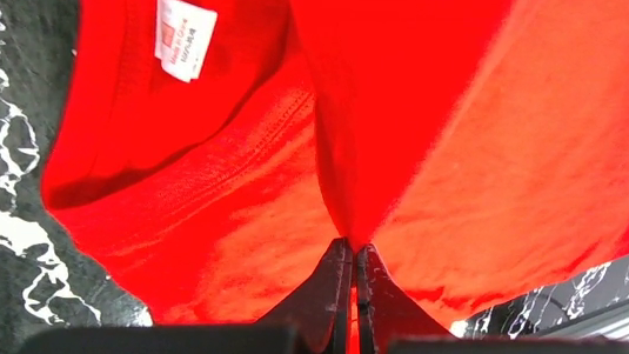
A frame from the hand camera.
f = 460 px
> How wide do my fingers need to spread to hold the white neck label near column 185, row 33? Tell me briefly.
I'd put it at 19 millimetres.
